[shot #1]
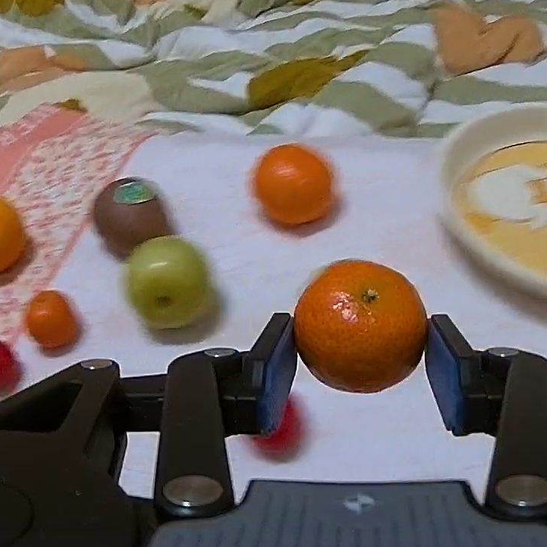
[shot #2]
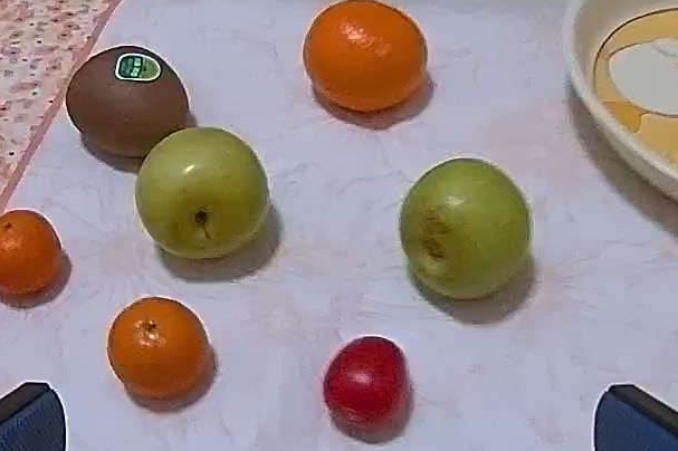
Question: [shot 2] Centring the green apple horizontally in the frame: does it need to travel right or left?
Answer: Right.

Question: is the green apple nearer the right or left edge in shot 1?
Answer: Left.

